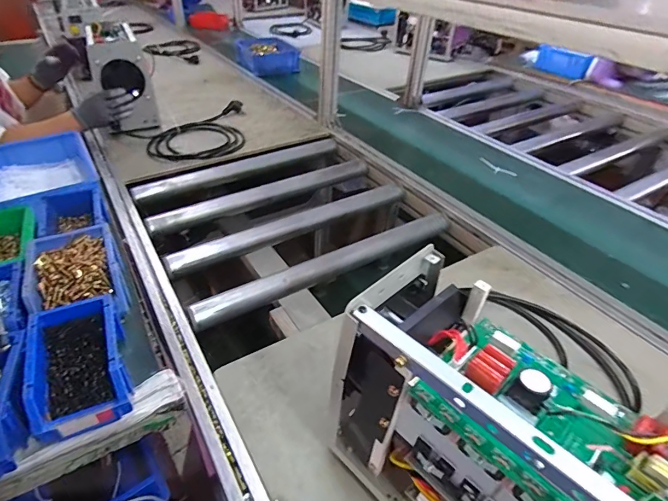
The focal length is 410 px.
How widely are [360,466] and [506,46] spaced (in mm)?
2707

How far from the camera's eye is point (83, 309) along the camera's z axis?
0.54 metres

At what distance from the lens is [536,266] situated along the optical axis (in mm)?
781

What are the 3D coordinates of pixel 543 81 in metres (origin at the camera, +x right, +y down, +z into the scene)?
(0.861, -0.702, 1.767)

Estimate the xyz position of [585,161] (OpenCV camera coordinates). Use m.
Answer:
(0.711, -0.256, 1.227)

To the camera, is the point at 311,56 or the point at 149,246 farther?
the point at 311,56

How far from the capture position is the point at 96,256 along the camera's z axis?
60.5 centimetres

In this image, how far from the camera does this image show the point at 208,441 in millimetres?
481

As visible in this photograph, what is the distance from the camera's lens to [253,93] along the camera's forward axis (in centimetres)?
152.8

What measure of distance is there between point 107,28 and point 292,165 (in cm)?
86.4

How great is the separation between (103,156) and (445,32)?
65.40 inches

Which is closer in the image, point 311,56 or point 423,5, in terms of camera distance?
point 423,5

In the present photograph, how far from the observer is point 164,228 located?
35.66 inches

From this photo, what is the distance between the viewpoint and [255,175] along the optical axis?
1.16m

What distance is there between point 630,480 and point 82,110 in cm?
142.3

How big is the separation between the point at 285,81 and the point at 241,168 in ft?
2.82

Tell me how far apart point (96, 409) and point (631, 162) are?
1.95 metres

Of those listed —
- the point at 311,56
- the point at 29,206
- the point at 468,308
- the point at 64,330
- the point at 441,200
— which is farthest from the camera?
the point at 311,56

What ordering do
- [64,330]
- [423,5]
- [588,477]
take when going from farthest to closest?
[423,5], [64,330], [588,477]

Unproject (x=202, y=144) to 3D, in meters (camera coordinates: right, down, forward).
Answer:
(-0.403, -0.323, 1.203)

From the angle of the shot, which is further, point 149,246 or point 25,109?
point 25,109

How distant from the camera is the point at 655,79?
1.69m

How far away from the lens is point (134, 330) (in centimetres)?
58.0
